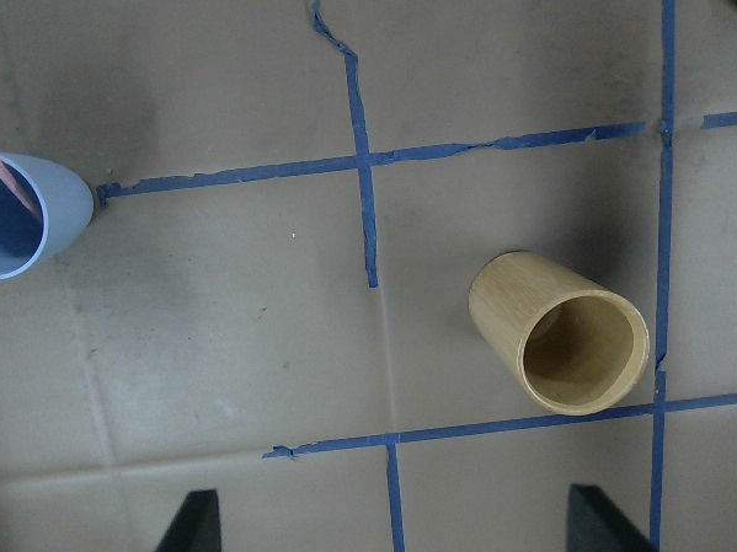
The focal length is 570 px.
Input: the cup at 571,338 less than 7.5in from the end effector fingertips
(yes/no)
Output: no
